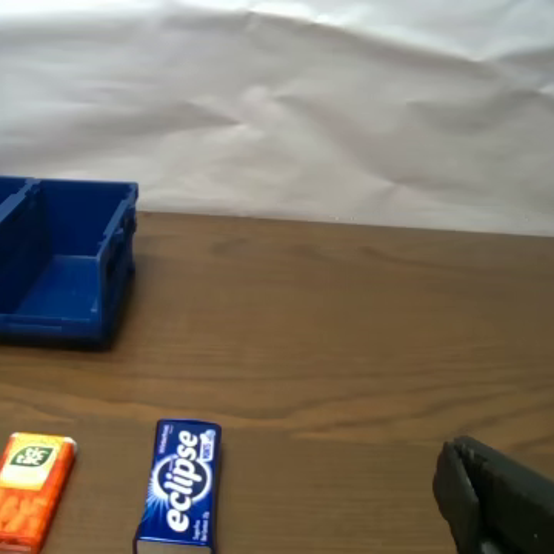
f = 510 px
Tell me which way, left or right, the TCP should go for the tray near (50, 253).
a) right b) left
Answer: b)
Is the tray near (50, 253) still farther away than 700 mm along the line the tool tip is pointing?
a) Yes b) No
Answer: b)
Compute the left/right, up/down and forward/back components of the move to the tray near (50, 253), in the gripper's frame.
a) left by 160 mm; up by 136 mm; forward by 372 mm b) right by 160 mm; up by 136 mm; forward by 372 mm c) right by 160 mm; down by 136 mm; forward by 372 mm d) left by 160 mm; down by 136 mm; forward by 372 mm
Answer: d)
